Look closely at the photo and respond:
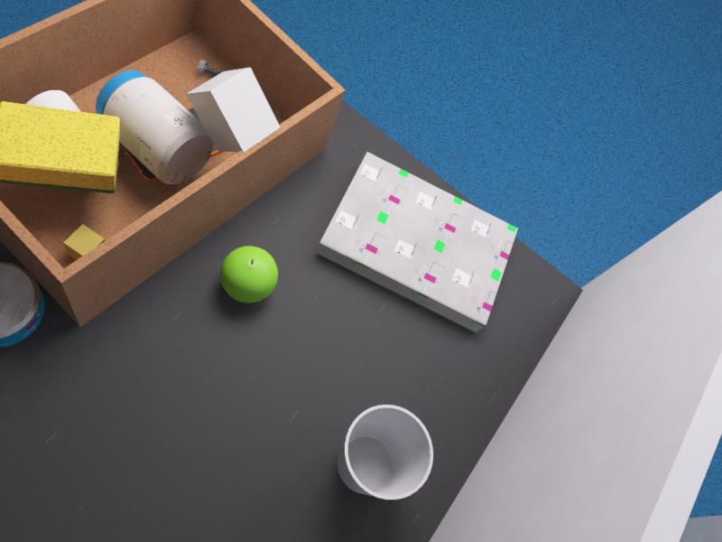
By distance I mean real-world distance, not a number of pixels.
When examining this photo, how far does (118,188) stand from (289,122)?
0.222 meters

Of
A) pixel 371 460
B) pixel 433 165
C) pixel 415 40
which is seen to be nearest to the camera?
pixel 371 460

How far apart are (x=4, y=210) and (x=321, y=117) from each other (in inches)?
13.93

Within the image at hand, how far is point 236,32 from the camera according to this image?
80.4cm

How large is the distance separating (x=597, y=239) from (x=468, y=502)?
4.380 feet

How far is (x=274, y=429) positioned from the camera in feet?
2.218

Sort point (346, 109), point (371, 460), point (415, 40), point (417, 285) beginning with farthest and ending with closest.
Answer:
point (415, 40), point (346, 109), point (417, 285), point (371, 460)

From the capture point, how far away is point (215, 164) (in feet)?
2.589

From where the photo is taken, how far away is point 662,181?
1.975m

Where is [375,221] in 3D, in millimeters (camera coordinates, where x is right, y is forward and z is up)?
(19, 784, 62)

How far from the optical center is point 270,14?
72.80 inches

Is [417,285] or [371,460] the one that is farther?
[417,285]

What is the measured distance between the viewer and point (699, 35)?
2343 mm

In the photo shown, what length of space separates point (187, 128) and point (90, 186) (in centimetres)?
11.9

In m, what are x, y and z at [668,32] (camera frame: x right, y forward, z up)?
(1.129, 2.303, 0.877)

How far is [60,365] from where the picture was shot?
2.127ft

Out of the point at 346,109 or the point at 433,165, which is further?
the point at 433,165

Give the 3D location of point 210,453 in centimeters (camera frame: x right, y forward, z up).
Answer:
(-15.6, 65.0, -18.9)

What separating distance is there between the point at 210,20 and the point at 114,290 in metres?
0.391

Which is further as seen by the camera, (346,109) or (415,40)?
(415,40)

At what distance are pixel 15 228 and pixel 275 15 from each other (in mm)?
1467

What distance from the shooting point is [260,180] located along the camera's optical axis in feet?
2.456

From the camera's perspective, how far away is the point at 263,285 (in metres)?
0.688
